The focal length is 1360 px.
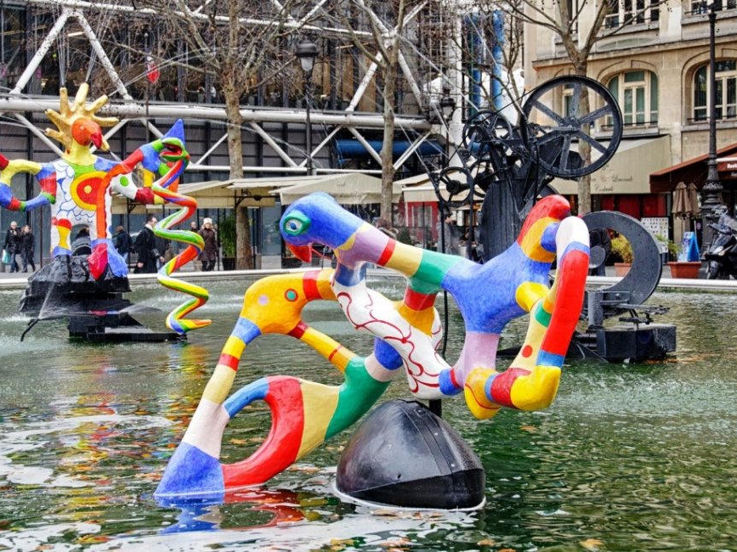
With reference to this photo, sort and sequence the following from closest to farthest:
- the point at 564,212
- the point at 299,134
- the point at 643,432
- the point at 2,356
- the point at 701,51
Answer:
the point at 564,212 → the point at 643,432 → the point at 2,356 → the point at 701,51 → the point at 299,134

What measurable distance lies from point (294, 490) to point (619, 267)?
76.7 ft

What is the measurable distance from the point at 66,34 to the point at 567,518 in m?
41.5

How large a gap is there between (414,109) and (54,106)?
57.8ft

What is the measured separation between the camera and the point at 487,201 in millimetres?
15436

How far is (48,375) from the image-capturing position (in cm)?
1296

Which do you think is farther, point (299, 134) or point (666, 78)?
point (299, 134)

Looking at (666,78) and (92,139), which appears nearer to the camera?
(92,139)

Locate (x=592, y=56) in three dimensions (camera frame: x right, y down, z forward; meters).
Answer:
(7.68, -7.52, 46.64)

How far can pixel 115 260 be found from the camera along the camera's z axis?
1822cm

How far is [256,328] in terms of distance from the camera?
7.28m

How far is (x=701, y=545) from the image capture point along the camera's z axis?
625 cm

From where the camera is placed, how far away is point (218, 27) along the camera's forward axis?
40521 millimetres

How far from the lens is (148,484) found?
7613mm

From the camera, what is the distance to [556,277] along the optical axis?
20.3 ft

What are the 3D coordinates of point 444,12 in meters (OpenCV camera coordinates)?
(2.38, -8.30, 42.81)

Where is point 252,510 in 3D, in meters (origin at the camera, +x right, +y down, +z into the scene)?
(-0.59, 1.20, 6.96)

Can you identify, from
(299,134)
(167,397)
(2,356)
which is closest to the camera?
(167,397)

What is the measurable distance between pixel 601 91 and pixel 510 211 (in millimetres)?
1958

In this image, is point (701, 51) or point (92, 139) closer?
point (92, 139)

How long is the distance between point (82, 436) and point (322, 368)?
4145 mm

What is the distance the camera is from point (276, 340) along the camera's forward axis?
53.5 ft

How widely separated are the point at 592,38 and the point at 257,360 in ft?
73.0
